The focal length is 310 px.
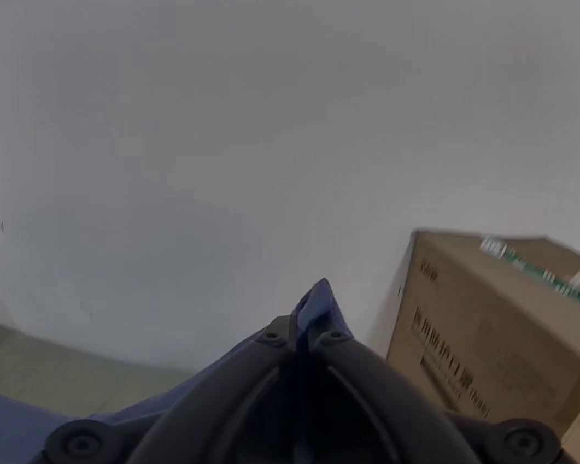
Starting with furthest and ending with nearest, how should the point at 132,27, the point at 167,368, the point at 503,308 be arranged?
the point at 167,368 > the point at 132,27 > the point at 503,308

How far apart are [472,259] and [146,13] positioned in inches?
37.58

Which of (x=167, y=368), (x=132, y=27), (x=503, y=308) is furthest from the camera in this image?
(x=167, y=368)

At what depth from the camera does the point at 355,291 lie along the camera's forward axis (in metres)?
0.839

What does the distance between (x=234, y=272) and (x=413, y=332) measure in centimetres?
49.7

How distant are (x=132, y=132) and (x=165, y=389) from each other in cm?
69.8

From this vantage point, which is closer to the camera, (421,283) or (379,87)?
(379,87)

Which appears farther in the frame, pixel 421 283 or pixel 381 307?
pixel 381 307

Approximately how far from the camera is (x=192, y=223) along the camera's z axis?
746 mm

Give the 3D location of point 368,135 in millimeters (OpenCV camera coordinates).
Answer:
(188, -229, 701)

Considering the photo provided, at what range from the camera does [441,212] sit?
0.781 metres

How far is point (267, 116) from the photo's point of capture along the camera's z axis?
675 millimetres

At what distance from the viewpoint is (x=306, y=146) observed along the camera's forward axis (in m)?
0.703

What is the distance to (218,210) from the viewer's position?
740 millimetres

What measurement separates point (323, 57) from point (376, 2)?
0.668ft

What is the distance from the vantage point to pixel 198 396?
0.069 m

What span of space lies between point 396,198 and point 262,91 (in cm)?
42.4

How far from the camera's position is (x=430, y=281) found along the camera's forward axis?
2.304 ft

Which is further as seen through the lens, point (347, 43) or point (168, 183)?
point (168, 183)

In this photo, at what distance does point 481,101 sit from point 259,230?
2.244ft

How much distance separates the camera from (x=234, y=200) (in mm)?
734

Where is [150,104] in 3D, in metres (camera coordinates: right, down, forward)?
(-0.335, -0.293, 0.647)

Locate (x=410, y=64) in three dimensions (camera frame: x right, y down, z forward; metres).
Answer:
(0.297, -0.401, 0.643)
